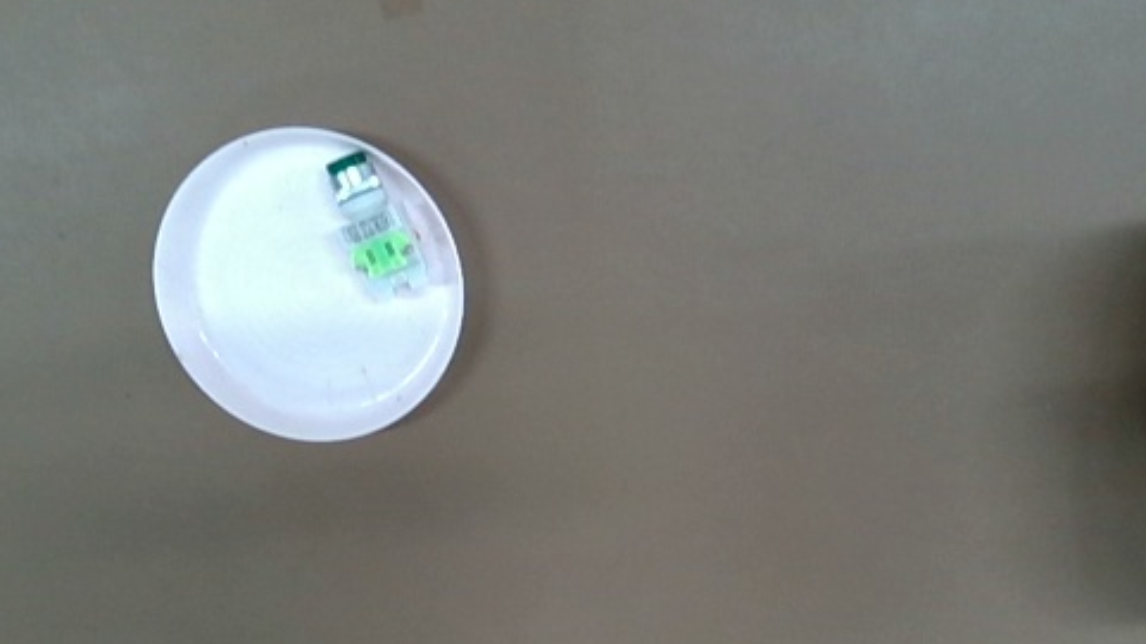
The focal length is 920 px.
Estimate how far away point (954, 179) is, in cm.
52.2
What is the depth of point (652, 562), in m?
0.595
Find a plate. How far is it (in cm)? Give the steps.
Pixel: (274, 324)
Endpoints: (309, 129), (309, 440)
Apparent size = 440 - 129 = 311 px
Real size ~ 18.6 cm
Distance from the camera = focal length * real size / apparent size = 920 * 18.6 / 311 = 55.0 cm
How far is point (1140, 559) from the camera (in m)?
0.576
